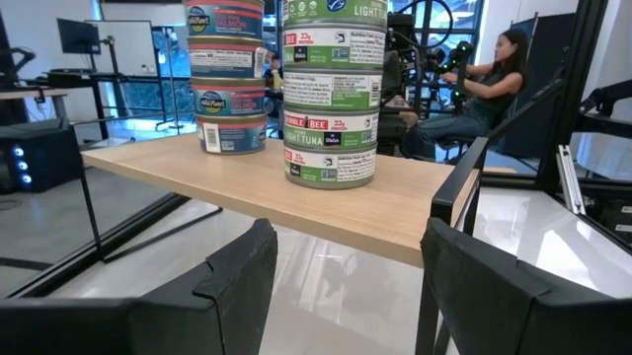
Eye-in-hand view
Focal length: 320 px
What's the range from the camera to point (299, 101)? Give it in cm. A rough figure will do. Approximately 25 centimetres.
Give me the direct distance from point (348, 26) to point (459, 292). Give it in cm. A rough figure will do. Approximately 20 centimetres.
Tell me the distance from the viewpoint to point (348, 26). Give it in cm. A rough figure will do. Approximately 22 centimetres.
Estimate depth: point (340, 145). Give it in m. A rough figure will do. Approximately 0.25 metres.
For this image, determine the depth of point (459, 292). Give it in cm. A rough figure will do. Approximately 8 centimetres.
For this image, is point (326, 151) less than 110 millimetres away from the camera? No.
